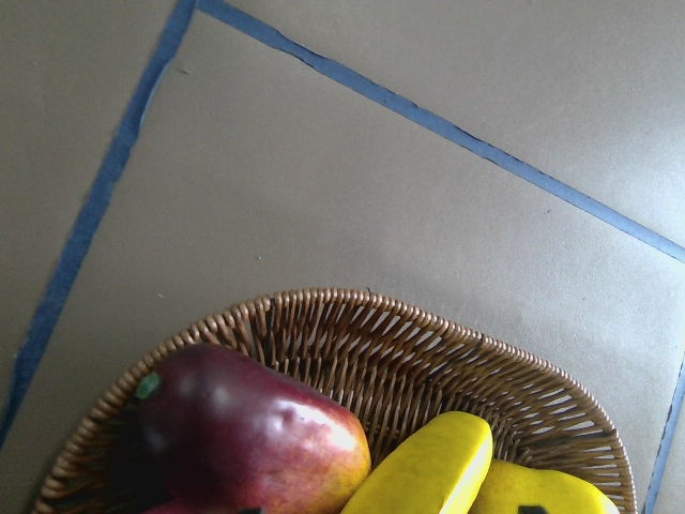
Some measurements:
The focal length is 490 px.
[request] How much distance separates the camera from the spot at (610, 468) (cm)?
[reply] 28.5 cm
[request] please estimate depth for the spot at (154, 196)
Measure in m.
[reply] 0.240 m
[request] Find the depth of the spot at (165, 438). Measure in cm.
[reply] 18.8 cm
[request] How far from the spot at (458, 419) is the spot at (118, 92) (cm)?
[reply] 22.4 cm
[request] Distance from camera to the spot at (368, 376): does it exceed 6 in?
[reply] Yep
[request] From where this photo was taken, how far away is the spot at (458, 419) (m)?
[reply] 0.234 m
